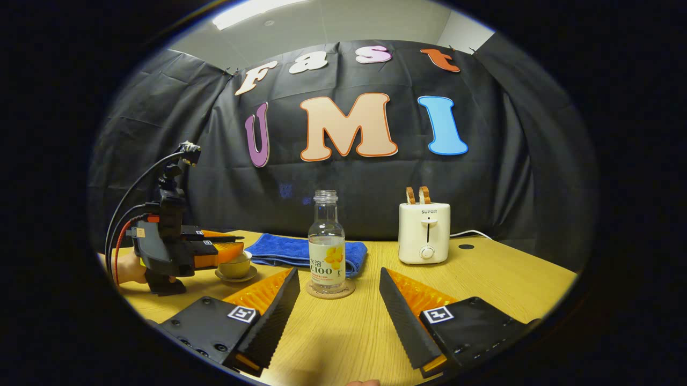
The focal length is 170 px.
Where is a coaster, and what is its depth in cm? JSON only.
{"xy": [346, 288], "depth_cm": 28.5}
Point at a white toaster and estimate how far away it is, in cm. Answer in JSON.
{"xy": [423, 217], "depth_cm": 35.9}
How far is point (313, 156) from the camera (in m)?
0.647
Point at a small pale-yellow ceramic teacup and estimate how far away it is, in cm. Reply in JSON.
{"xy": [234, 268], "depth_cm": 25.5}
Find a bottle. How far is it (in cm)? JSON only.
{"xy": [325, 234], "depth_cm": 26.4}
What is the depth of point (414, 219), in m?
0.369
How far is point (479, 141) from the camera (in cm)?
48.8
